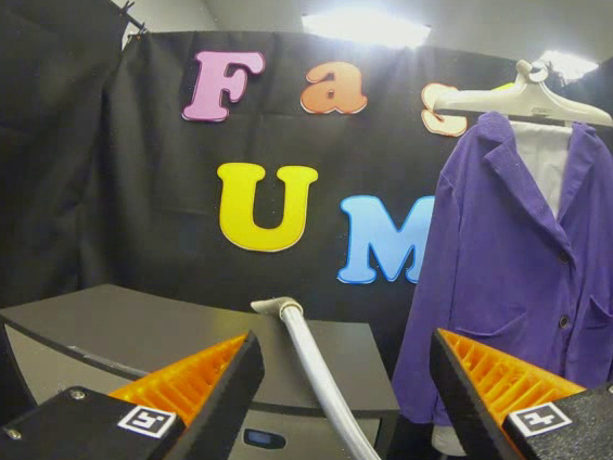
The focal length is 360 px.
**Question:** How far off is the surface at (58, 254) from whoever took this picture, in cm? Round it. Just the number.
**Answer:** 90

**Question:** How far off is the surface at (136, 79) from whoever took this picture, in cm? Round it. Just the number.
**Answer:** 108

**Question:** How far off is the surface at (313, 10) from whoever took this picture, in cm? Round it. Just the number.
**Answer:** 246

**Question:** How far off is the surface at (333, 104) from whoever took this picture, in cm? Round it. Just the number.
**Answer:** 116

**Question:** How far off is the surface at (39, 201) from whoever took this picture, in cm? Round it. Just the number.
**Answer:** 83

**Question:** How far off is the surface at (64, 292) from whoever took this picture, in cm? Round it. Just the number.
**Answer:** 91

